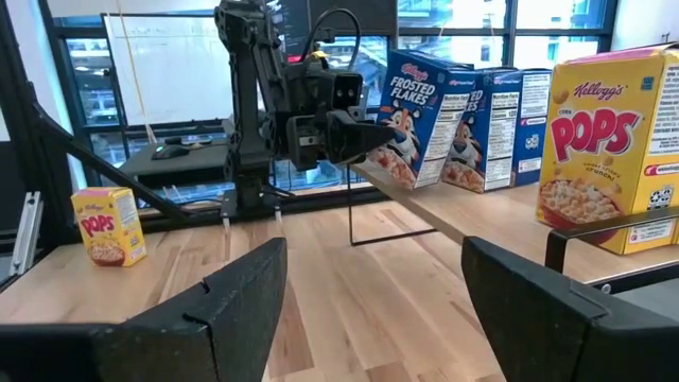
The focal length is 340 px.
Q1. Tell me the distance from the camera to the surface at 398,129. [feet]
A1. The depth is 1.1 feet.

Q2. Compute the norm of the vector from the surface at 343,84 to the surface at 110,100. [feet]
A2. Looks like 11.3 feet.

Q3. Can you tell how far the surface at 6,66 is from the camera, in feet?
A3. Around 1.8 feet.

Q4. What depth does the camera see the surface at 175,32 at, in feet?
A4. Approximately 9.3 feet.

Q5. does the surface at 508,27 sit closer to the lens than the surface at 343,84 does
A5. no

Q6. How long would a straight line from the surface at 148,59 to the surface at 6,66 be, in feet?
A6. About 8.8 feet.

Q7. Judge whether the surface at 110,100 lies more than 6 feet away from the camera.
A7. yes

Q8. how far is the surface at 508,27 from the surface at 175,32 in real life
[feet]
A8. Roughly 10.9 feet in a straight line.

